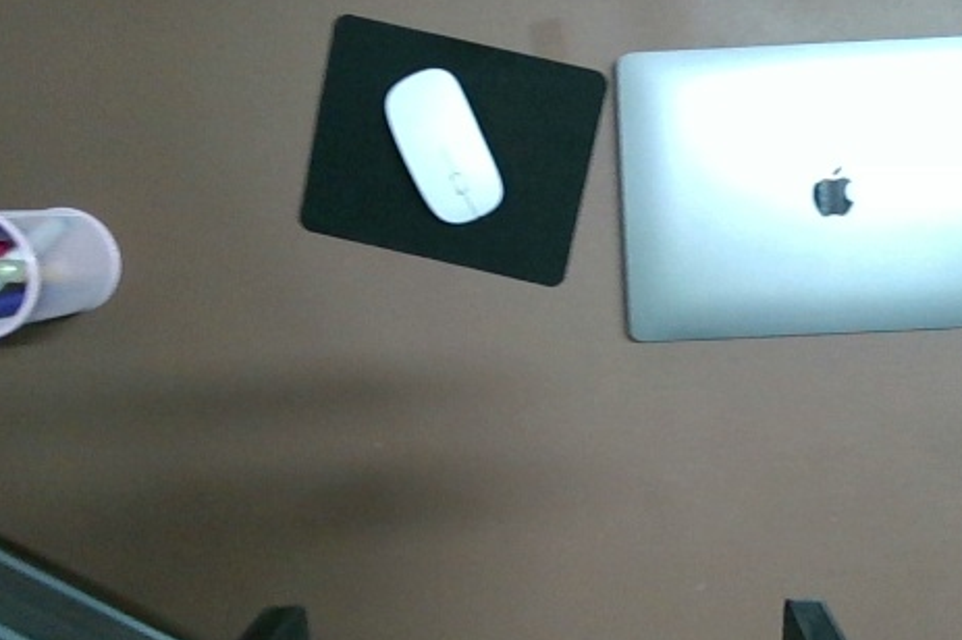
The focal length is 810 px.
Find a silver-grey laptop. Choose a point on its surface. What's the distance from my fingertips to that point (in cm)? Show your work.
Where the fingertips would meet: at (550, 620), depth: about 16.4 cm
Silver-grey laptop: at (817, 188), depth: about 58.8 cm
Ahead = object depth - fingertip depth = 58.8 - 16.4 = 42.4 cm
Right of the fingertips: about 16.9 cm
Down from the fingertips: about -15.6 cm
Distance = sqrt(ahead^2 + right^2 + down^2) = sqrt(42.4^2 + 16.9^2 + (-15.6)^2) = 48.2 cm
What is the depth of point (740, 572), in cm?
63.6
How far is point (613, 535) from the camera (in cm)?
63.4
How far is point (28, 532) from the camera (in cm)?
64.8
